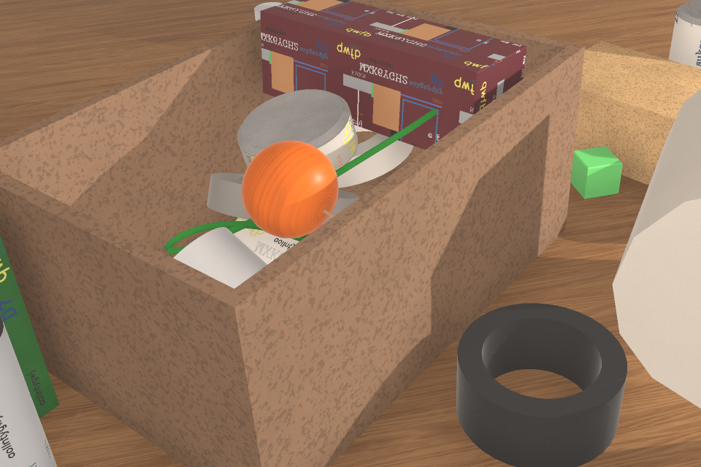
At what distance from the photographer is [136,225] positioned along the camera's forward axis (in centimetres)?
69.4

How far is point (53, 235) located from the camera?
1.696 ft

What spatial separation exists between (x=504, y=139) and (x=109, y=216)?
30.7 centimetres

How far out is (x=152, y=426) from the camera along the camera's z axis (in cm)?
56.3

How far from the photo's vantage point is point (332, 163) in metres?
0.611

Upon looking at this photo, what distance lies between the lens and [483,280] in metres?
0.651

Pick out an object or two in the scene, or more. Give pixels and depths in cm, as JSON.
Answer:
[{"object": "box", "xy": [386, 65], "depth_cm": 64.0}, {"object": "can", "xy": [301, 123], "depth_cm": 61.7}]

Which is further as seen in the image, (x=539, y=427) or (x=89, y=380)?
(x=89, y=380)

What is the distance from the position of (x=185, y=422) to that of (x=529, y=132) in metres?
0.316

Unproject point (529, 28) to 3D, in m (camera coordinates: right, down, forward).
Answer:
(0.236, -0.271, 1.137)

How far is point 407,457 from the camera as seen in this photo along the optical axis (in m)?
0.557

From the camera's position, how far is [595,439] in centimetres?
53.5

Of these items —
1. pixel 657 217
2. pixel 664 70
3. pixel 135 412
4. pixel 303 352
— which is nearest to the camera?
pixel 657 217

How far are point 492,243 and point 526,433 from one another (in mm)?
164

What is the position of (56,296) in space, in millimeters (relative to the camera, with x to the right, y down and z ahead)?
(-191, 41, 561)

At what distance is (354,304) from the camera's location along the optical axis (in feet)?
1.682

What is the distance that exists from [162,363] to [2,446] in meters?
0.102

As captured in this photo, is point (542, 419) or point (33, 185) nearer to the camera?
point (542, 419)
